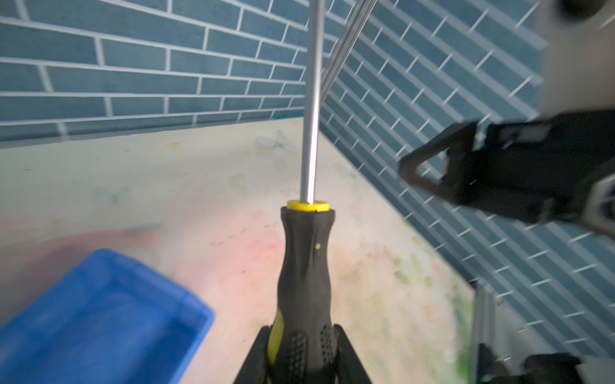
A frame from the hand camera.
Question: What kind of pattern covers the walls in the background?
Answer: The walls are covered in a brick-like tile pattern with pale lines between the tiles.

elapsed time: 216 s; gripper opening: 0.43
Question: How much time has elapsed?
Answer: The elapsed time is 216 s.

Question: quick check: the bin at (x=99, y=316) or the handle at (x=306, y=265) closer to cam? Reply in plain English.
Answer: The handle sits closer.

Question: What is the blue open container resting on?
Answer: The blue container is resting on a pale, blotchy tabletop.

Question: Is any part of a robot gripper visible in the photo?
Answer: Yes, dark gripper parts are visible in the photo.

